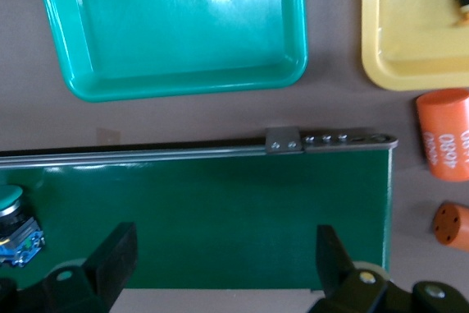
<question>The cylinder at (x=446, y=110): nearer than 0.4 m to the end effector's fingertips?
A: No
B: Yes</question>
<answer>B</answer>
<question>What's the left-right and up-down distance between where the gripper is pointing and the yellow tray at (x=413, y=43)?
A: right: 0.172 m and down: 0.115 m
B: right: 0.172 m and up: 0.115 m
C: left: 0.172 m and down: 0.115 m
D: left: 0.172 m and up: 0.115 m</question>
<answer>B</answer>
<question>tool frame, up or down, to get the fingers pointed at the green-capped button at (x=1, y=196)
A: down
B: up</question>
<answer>A</answer>
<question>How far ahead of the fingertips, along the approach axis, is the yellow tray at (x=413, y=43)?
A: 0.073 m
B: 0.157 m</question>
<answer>B</answer>
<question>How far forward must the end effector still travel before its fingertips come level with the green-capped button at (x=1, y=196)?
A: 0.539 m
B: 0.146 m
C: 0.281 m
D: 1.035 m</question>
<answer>B</answer>
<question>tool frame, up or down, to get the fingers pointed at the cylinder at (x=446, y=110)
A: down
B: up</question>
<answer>B</answer>
